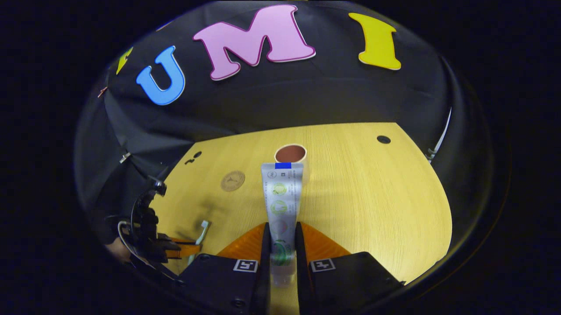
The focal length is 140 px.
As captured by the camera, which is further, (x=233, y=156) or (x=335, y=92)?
(x=233, y=156)

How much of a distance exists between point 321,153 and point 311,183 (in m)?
0.14

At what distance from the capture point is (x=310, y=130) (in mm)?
592

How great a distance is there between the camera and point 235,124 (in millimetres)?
608

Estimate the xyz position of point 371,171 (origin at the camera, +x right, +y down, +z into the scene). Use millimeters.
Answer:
(261, 34, 345)

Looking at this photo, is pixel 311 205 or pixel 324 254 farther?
pixel 311 205

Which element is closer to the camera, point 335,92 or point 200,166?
point 335,92

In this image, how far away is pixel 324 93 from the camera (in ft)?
1.44

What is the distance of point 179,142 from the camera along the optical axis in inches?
26.84

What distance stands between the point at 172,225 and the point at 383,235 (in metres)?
0.61

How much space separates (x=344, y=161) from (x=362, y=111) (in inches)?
11.10

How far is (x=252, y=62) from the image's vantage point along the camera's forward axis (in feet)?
1.12

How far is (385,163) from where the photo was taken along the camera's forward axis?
1.153 ft

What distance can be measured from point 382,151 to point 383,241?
335 mm

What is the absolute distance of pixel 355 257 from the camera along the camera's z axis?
0.06 metres

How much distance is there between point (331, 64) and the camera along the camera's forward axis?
0.33m

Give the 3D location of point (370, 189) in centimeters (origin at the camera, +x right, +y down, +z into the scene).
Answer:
(22.8, 8.3, 30.4)
